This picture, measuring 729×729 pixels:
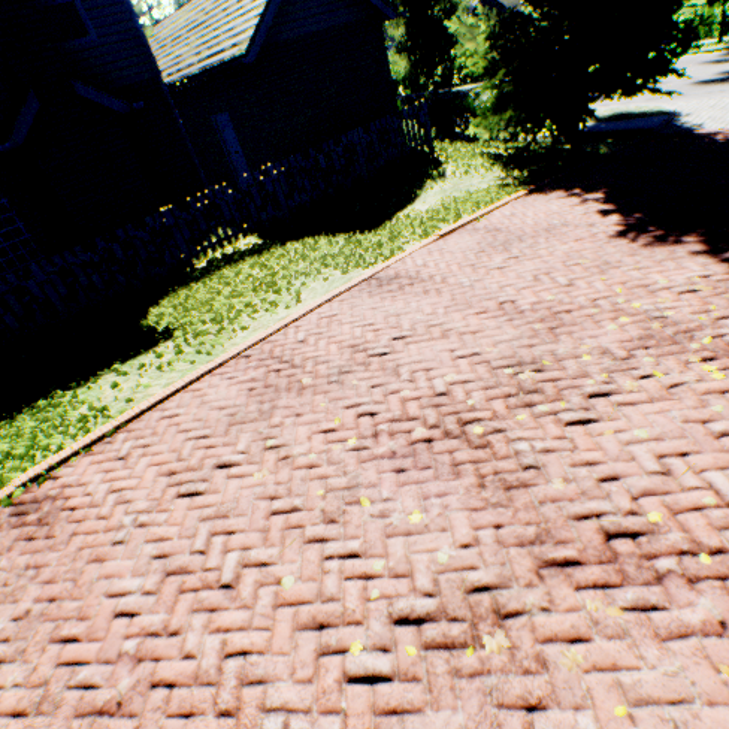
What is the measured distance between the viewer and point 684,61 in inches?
857

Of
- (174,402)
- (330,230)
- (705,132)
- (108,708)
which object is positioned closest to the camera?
(108,708)

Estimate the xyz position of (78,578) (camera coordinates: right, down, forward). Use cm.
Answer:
(-244, 183, 404)

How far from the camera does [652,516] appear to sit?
3257 millimetres

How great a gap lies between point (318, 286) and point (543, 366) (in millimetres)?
4478

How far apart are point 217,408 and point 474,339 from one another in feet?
10.4

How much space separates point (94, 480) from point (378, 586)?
354 centimetres

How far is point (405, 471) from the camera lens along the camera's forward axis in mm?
4152

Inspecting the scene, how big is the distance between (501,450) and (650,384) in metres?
1.56

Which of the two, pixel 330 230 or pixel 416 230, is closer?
pixel 416 230

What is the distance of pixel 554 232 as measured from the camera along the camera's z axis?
26.6 ft

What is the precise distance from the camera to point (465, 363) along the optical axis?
5312 millimetres

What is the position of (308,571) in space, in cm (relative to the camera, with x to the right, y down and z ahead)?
(-42, 155, 356)

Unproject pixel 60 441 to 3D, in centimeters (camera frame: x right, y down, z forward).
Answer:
(-382, 97, 597)

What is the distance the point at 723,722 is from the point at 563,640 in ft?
2.46

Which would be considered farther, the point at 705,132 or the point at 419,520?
the point at 705,132

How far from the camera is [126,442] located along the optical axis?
221 inches

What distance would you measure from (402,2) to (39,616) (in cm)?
2451

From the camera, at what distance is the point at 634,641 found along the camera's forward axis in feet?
8.76

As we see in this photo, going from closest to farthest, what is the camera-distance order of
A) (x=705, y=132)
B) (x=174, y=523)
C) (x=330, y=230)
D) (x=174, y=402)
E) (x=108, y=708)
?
(x=108, y=708), (x=174, y=523), (x=174, y=402), (x=330, y=230), (x=705, y=132)

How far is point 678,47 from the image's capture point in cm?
1183

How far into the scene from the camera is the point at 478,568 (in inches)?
128

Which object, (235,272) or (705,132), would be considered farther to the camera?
(705,132)
